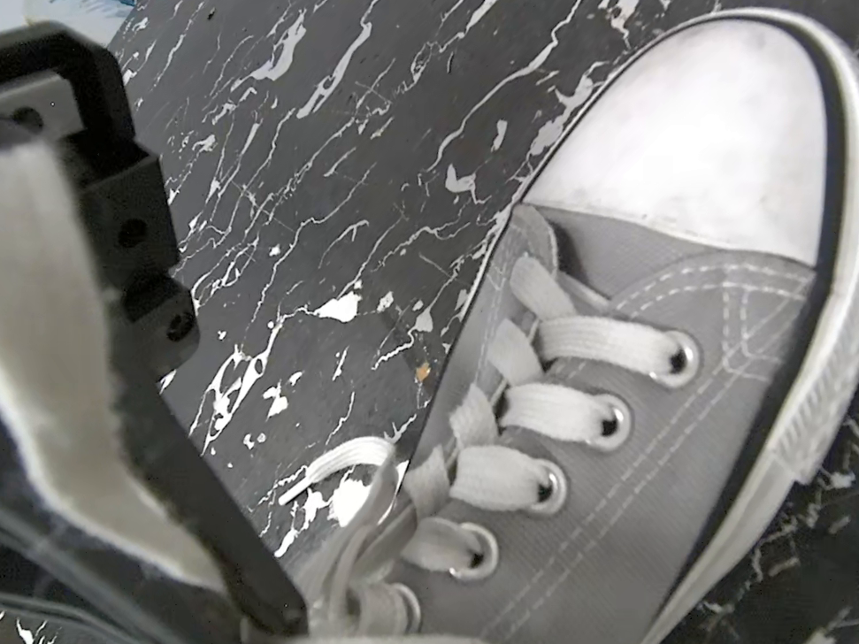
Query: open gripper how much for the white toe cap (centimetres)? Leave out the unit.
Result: 5
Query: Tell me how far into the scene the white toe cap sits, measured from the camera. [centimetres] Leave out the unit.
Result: 12
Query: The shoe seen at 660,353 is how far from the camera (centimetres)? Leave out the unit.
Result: 11
